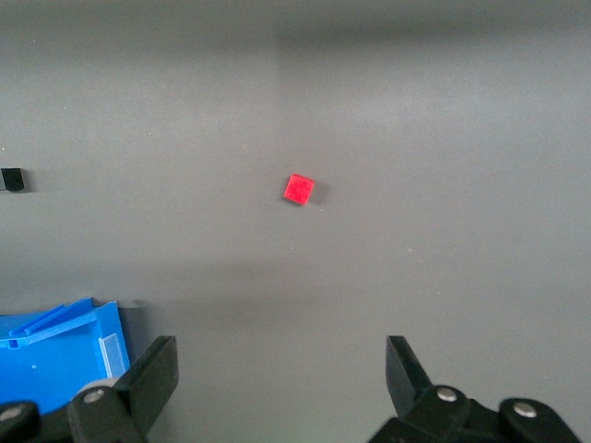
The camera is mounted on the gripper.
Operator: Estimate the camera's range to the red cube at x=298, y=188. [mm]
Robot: 547mm
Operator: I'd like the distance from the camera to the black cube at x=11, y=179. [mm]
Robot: 586mm
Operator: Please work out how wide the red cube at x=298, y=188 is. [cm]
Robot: 4.1cm
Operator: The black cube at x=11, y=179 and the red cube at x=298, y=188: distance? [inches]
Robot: 18.8in
